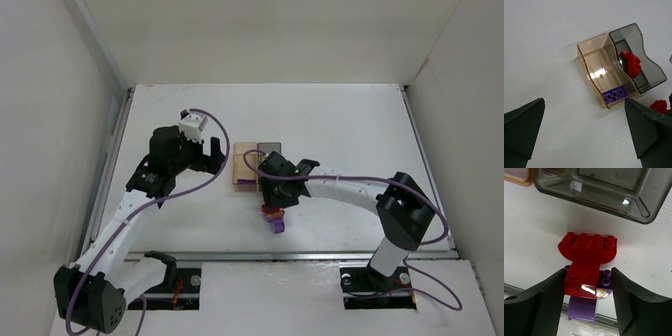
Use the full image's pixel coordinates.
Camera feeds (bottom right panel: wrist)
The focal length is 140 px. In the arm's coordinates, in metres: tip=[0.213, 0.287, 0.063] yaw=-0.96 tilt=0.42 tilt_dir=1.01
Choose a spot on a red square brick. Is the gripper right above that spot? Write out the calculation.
Red square brick: pixel (580, 274)
Spot straight below the gripper: (588, 271)
Offset right in the picture ≈ -0.004 m
Offset up in the picture ≈ 0.006 m, after correcting for the viewing angle (in raw pixels, the point is below the landing spot)
Picture right, in the arm's axes = (cos(yaw), sin(yaw)) = (cos(-0.96), sin(-0.96)) = (0.574, -0.819)
Picture up, in the arm's axes = (-sin(yaw), cos(yaw)) = (0.819, 0.574)
Move = offset right × picture right + offset up × picture up = -0.004 × (0.574, -0.819) + 0.006 × (0.819, 0.574) = (0.003, 0.007) m
New position = tip + move = (0.213, 0.287) + (0.003, 0.007) = (0.216, 0.294) m
Distance to move = √(0.003² + 0.007²) = 0.008 m
Lined up (within 0.02 m)? 0.008 < 0.02, so yes
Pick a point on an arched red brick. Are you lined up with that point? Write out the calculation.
Arched red brick: pixel (587, 246)
Spot straight below the gripper: (588, 271)
Offset right in the picture ≈ -0.002 m
Offset up in the picture ≈ 0.025 m
Picture right, in the arm's axes = (cos(yaw), sin(yaw)) = (cos(-0.96), sin(-0.96)) = (0.574, -0.819)
Picture up, in the arm's axes = (-sin(yaw), cos(yaw)) = (0.819, 0.574)
Move = offset right × picture right + offset up × picture up = -0.002 × (0.574, -0.819) + 0.025 × (0.819, 0.574) = (0.019, 0.016) m
New position = tip + move = (0.213, 0.287) + (0.019, 0.016) = (0.232, 0.303) m
Distance to move = √(0.019² + 0.016²) = 0.025 m
Lined up (within 0.02 m)? 0.025 ≥ 0.02, so no
